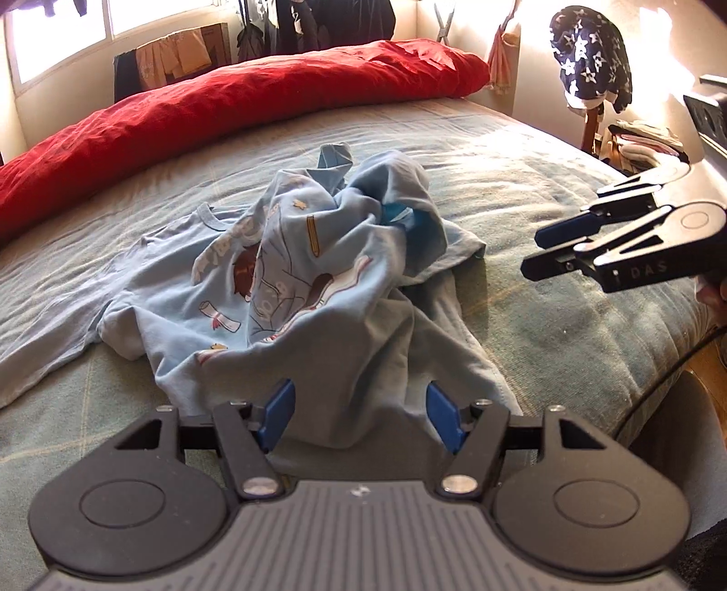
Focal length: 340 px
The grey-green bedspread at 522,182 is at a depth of 17 in.
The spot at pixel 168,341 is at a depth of 8 in.
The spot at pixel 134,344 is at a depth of 9 in.
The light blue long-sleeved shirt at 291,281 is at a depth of 9 in.
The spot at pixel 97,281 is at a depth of 13 in.
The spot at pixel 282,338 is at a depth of 7 in.
